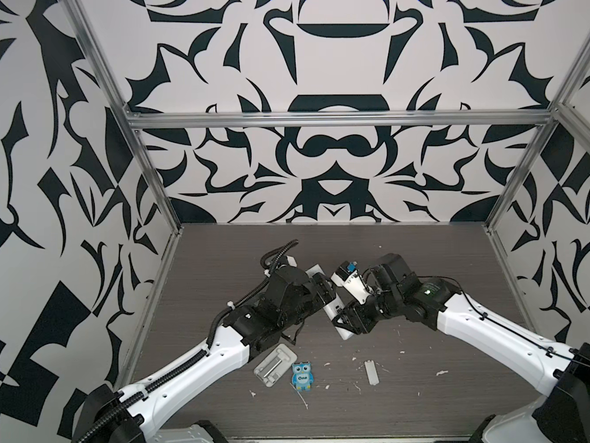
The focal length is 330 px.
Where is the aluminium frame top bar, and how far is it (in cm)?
(132, 118), 93.6 cm
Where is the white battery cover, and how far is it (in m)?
(275, 365), 0.877 m
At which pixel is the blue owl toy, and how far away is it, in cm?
(302, 377), 85.7 cm
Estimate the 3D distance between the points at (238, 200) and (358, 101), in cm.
52.9
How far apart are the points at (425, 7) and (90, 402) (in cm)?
97.8
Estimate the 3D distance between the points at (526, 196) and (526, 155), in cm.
12.8
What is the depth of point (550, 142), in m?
0.98
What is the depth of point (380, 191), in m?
1.16
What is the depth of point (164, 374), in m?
0.46
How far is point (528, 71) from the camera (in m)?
0.87
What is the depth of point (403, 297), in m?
0.61
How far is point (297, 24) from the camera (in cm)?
78.5
